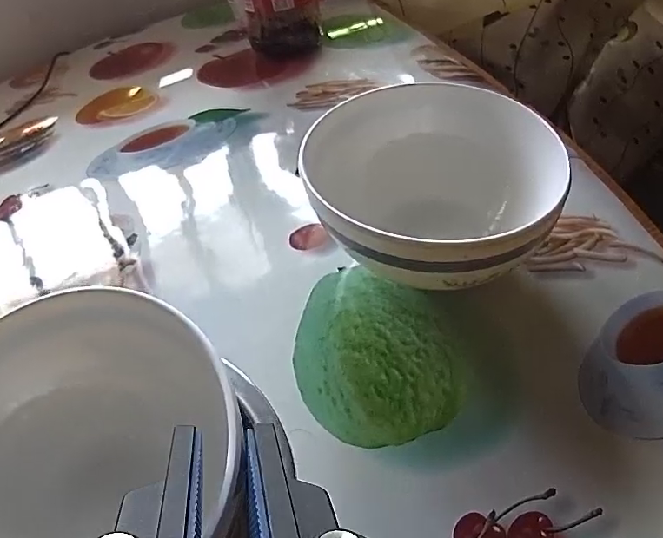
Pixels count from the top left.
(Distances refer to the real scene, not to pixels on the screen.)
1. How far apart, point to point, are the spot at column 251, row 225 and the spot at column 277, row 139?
8.4 cm
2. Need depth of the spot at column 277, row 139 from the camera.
33.8 cm
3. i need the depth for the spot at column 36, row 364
15.0 cm
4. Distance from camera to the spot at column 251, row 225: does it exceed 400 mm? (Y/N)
N
